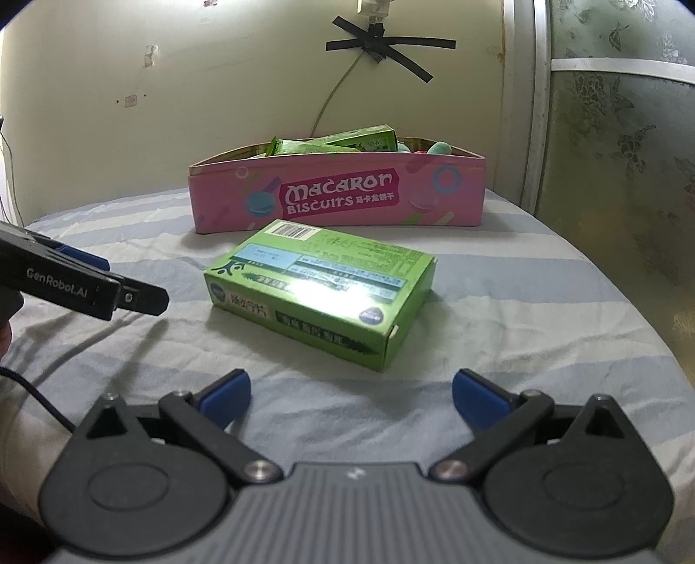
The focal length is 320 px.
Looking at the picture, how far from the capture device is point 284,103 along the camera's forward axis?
0.487 meters

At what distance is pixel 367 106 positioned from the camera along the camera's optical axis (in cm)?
49.8

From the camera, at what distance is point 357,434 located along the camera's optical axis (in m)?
0.125

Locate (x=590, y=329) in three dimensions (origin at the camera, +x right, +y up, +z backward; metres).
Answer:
(0.149, -0.018, -0.164)

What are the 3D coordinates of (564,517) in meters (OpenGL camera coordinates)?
(0.036, -0.037, -0.037)

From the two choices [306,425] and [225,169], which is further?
[225,169]

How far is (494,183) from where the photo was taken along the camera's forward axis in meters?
0.579

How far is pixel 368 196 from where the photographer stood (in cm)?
28.1

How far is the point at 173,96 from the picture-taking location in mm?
453

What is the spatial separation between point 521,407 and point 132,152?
29.37 inches

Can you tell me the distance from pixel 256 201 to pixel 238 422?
21.3cm

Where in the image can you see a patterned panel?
(616, 129)

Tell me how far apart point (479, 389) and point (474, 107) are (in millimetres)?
583

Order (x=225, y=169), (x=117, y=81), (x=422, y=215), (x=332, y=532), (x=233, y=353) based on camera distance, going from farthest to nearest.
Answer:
(x=117, y=81)
(x=422, y=215)
(x=225, y=169)
(x=233, y=353)
(x=332, y=532)

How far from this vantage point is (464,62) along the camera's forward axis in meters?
0.446

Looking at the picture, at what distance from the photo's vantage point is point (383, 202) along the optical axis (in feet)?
0.934

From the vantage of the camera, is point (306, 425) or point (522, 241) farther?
point (522, 241)

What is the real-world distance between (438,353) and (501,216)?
0.241 metres

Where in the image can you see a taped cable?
(378,39)
